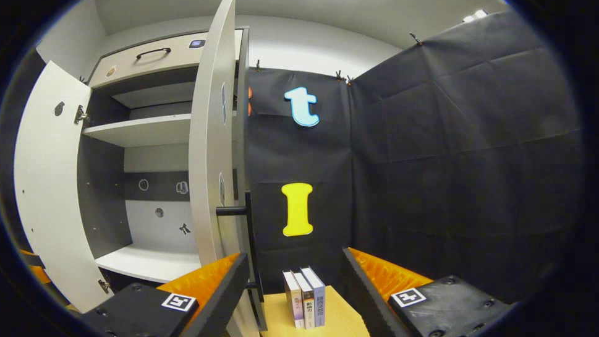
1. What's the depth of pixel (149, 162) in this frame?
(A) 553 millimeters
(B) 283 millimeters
A
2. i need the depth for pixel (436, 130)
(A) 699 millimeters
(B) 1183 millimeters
A
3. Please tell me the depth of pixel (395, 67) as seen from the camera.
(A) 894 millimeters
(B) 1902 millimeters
A
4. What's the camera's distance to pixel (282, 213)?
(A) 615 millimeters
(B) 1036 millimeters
B
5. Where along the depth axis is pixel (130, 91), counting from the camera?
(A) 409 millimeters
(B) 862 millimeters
A
